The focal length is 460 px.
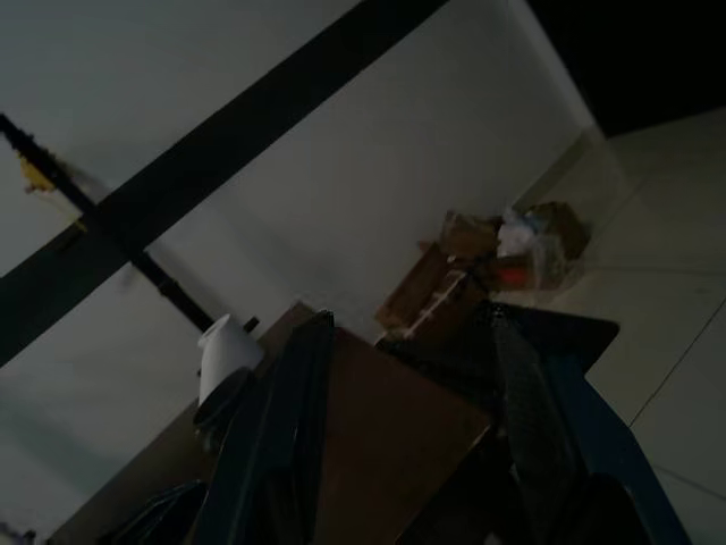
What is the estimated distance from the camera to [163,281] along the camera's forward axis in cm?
142.8

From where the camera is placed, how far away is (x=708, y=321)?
103.2 centimetres

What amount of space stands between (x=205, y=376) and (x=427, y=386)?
1.593 ft

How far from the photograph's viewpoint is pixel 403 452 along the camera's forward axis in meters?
0.319

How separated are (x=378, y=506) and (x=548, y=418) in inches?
9.60

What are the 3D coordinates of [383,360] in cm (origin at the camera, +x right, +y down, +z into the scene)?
(2.1, 9.2, 45.6)

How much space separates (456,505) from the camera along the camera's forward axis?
0.278 metres

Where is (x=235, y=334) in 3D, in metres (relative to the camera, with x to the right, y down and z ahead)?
(-0.211, 0.111, 0.767)

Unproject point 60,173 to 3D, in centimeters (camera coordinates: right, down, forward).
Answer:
(-88.9, -27.8, 135.6)

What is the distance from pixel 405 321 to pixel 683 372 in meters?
0.886

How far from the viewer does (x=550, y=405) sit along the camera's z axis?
0.076m

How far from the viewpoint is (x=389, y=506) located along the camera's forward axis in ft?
0.920

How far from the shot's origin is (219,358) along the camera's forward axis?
742 mm

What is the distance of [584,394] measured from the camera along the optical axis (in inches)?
3.08

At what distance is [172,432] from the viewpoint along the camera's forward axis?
816mm
